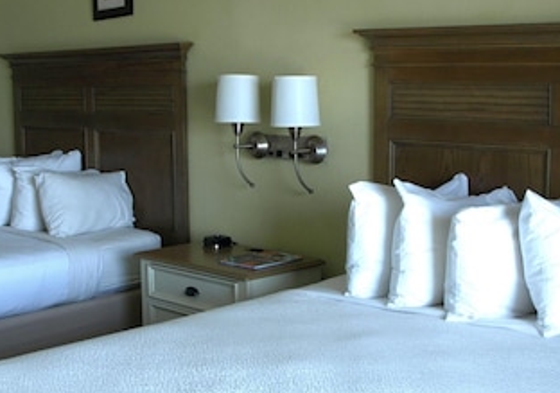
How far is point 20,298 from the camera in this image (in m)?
3.80

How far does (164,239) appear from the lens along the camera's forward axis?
446 centimetres

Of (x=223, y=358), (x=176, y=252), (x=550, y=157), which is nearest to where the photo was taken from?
(x=223, y=358)

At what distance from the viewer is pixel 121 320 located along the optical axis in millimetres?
4140

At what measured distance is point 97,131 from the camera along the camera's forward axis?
4751 mm

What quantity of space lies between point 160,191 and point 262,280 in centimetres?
113

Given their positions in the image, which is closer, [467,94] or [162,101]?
[467,94]

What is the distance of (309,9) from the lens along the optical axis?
372cm

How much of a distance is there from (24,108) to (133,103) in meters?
1.04

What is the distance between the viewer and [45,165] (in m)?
4.72

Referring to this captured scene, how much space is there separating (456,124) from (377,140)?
345 millimetres

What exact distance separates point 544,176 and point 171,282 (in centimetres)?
153

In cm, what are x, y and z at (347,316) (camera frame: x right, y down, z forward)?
(20, 36, 278)

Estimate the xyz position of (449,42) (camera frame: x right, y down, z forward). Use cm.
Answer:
(57, -52, 320)

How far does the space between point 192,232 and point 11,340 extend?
3.24 ft

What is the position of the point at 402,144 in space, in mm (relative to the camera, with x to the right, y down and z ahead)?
(440, -186, 3407)

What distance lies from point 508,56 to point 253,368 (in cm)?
141

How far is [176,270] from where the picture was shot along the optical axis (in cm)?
371

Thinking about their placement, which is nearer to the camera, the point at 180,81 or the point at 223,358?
the point at 223,358

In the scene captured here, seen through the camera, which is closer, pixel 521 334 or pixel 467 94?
pixel 521 334

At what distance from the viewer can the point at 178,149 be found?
431cm

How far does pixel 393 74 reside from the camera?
11.2ft

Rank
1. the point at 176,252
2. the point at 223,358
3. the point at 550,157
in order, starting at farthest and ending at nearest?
the point at 176,252
the point at 550,157
the point at 223,358
